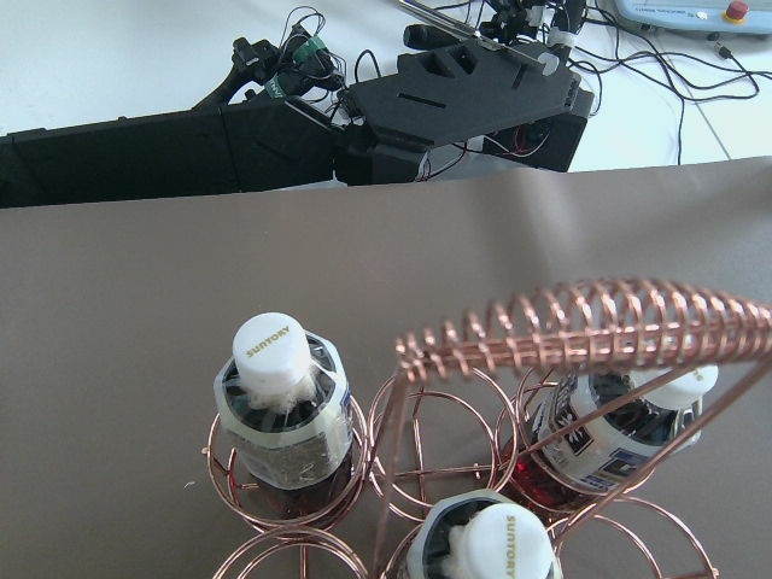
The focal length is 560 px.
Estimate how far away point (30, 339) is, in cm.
44.7
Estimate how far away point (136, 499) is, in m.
0.379
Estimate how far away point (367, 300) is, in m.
0.462
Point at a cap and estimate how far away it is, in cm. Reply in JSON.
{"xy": [272, 355], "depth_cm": 22.7}
